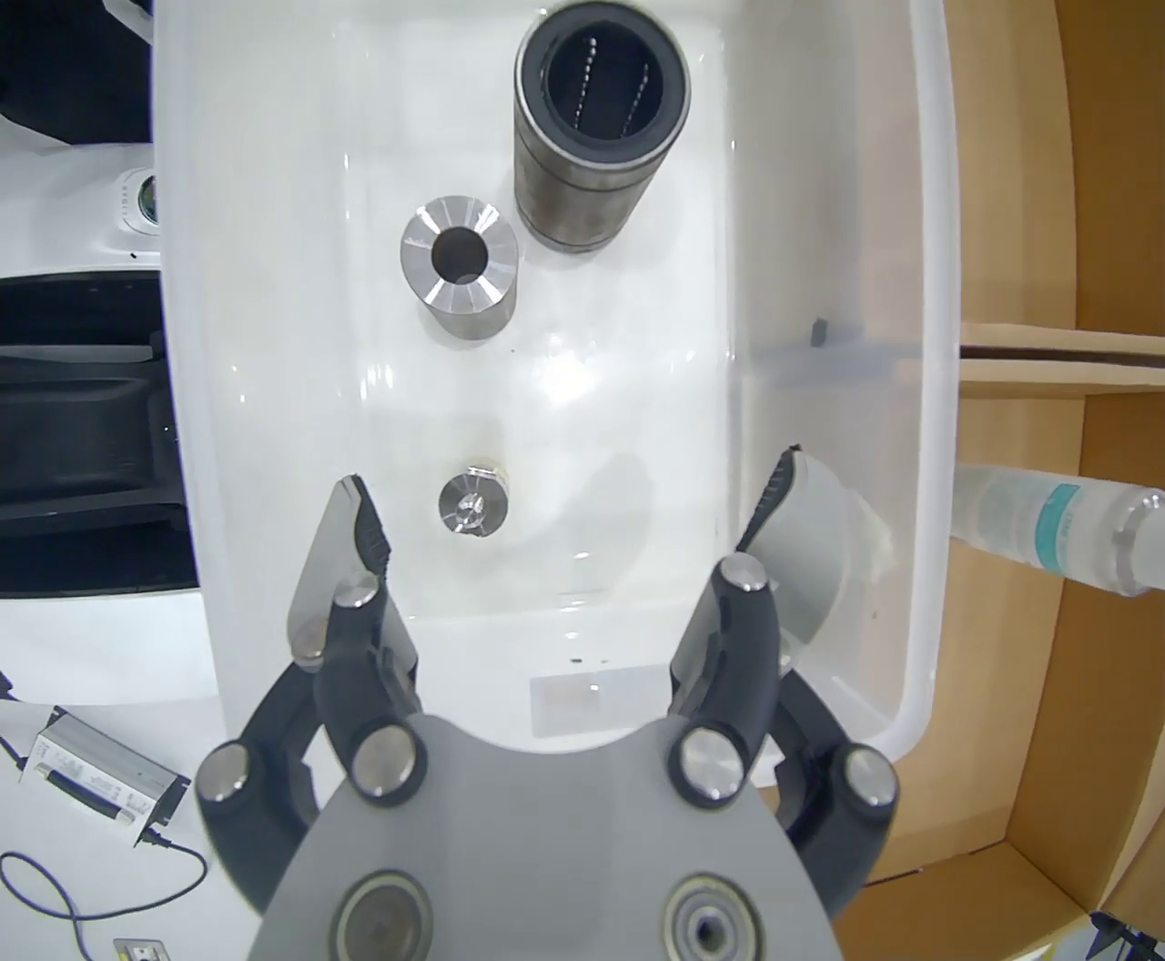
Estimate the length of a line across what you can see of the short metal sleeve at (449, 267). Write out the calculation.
True span ~ 3.7 cm
Opposite edges: (402, 267), (517, 267)
Apparent span = 517 - 402 = 115 px
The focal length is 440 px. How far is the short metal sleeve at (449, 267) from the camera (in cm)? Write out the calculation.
Depth = focal length * true span / apparent span = 440 * 3.7 / 115 = 14.2 cm
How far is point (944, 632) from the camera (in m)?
0.232
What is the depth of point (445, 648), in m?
0.206
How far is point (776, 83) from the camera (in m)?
0.158
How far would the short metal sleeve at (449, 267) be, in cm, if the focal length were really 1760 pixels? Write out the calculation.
Depth = focal length * true span / apparent span = 1760 * 3.7 / 115 = 56.6 cm
